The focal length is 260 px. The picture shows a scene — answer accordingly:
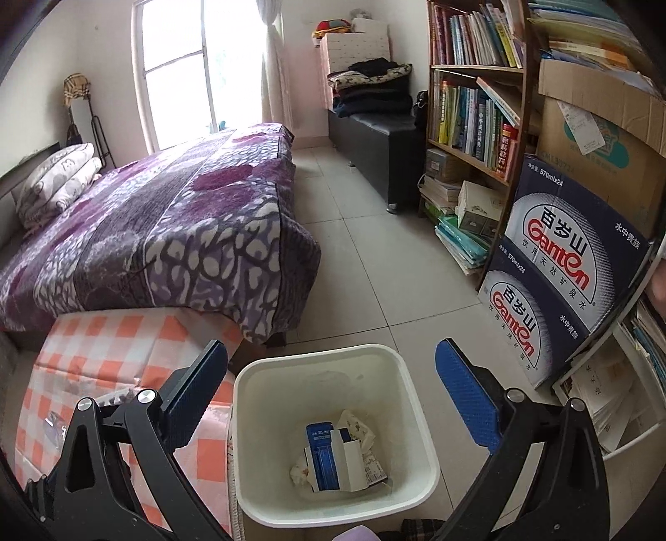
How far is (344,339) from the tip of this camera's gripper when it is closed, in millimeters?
552

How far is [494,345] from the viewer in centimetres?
59.6

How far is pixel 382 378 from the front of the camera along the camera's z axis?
360mm

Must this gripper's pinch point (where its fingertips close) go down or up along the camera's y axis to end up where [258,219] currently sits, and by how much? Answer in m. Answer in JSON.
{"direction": "up", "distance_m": 0.133}

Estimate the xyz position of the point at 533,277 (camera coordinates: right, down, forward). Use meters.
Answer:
(0.480, 0.013, 0.477)

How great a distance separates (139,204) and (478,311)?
3.488 feet

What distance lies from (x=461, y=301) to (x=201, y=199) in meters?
0.783

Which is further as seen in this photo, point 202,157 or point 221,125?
point 221,125

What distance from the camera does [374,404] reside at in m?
0.417

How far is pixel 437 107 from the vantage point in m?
0.758

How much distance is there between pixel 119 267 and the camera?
0.398m

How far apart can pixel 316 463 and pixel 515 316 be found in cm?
59.7

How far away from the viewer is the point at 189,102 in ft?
5.802

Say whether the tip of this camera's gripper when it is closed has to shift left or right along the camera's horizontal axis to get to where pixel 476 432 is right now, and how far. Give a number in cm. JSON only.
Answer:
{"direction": "right", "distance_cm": 4.7}

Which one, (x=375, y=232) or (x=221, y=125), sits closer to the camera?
(x=375, y=232)

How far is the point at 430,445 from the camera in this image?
226 millimetres

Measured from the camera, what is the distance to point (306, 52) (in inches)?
63.51

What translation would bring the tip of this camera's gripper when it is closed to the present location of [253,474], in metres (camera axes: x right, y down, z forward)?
(-0.100, 0.214, 0.103)

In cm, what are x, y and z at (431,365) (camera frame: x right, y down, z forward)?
(24.7, 23.4, 58.2)

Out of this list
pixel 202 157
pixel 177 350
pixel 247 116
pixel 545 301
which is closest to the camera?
pixel 177 350

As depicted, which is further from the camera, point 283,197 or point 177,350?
point 283,197

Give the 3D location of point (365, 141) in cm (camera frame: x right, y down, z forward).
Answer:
(16.5, -65.9, 117.5)

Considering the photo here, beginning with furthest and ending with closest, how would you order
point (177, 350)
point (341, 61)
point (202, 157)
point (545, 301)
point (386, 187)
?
point (341, 61) → point (386, 187) → point (202, 157) → point (545, 301) → point (177, 350)

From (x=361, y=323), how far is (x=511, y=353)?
450 millimetres

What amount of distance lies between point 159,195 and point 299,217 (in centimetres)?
67.6

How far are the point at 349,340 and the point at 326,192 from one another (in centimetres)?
93.7

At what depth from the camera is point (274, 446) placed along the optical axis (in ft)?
1.152
